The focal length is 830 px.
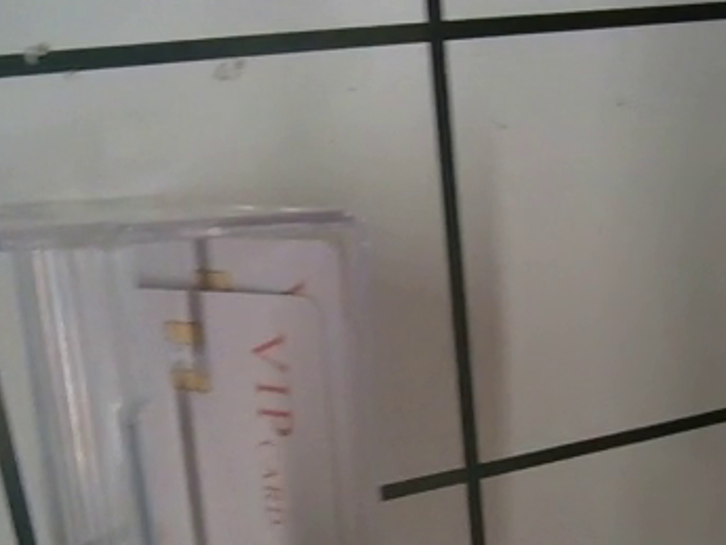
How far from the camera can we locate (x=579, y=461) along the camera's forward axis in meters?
0.203

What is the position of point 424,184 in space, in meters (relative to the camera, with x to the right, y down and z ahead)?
(0.013, -0.019, 0.184)

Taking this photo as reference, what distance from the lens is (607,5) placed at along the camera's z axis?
0.626 ft

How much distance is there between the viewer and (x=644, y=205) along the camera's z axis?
0.655ft

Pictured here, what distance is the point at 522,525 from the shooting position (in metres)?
0.201

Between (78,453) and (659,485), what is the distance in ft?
0.471

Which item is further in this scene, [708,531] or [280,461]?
[708,531]

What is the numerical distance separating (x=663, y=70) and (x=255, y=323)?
0.125 meters

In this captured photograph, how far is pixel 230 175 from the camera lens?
0.172m

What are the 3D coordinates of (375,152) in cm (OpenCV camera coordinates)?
(0.3, -2.5, 18.0)

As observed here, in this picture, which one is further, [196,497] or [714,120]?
[714,120]

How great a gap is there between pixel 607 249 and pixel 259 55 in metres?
0.091

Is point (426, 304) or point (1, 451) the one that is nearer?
point (1, 451)

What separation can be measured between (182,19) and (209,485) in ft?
0.294

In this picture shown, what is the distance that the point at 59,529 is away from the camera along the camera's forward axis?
0.554 ft

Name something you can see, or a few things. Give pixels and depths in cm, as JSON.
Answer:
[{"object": "white credit card", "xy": [251, 463], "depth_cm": 12.7}]

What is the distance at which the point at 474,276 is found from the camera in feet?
0.622

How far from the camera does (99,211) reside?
0.543ft
